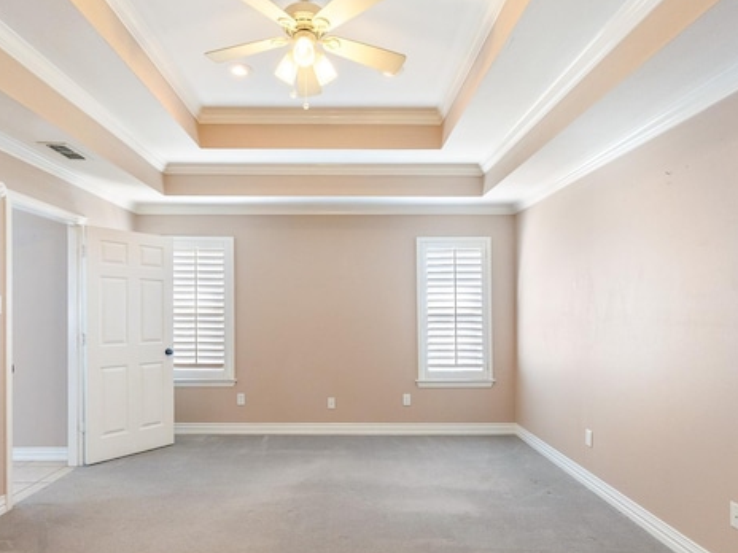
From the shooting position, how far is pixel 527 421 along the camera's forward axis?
4643 millimetres

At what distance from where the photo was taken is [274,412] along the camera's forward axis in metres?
4.76

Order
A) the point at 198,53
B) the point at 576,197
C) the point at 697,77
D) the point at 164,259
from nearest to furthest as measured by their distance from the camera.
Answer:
the point at 697,77 < the point at 198,53 < the point at 576,197 < the point at 164,259

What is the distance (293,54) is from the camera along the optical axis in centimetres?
235

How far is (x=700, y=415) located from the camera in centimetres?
244

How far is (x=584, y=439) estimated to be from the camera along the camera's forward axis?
354 centimetres

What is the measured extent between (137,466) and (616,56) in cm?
450

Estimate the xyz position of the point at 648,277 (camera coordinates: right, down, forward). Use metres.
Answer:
(1.75, 0.02, 2.91)

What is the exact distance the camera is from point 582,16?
7.29ft

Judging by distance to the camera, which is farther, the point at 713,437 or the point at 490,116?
the point at 490,116

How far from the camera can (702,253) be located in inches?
97.9

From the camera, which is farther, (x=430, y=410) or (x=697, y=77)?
(x=430, y=410)

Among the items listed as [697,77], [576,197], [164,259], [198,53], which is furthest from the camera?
[164,259]

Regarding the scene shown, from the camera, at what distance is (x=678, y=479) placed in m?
2.57

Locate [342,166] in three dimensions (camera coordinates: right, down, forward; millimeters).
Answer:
(-276, -1083, 4413)

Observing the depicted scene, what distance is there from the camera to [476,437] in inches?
186

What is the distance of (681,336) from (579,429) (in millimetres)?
1360

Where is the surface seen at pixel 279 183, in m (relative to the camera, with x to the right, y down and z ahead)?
(-0.92, -0.93, 4.43)

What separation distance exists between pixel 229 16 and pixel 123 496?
10.9ft

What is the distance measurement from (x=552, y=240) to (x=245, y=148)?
2889mm

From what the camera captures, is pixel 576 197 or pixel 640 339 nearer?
pixel 640 339

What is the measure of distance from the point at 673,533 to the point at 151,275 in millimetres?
4558

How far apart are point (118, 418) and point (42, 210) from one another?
1962mm
